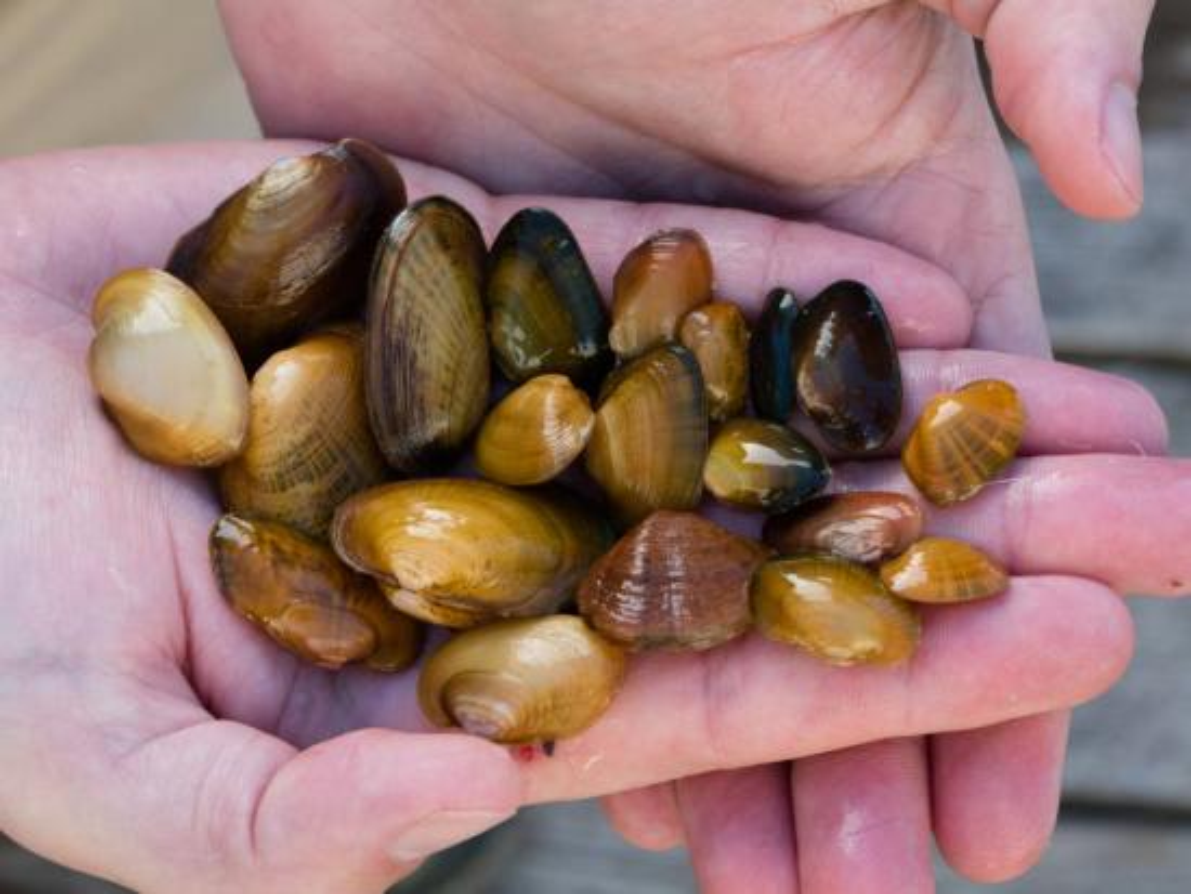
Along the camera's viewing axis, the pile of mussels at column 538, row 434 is 31.8 cm out.
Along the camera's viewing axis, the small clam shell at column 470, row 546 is 30.6 cm out.
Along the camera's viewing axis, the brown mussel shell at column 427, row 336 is 32.4 cm out.
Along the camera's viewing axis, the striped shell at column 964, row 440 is 31.7 cm out.
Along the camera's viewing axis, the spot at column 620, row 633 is 30.5 cm out.
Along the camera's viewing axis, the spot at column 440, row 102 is 38.9 cm out.
